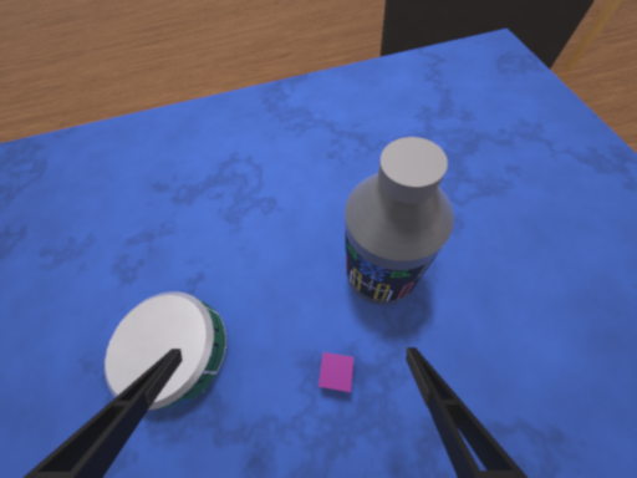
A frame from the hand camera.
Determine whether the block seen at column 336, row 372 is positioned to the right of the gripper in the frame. yes
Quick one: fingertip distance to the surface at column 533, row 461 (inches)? 8
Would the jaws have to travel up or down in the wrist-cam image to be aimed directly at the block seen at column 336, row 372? down
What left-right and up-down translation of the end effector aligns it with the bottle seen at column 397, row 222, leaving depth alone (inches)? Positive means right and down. +2, -1
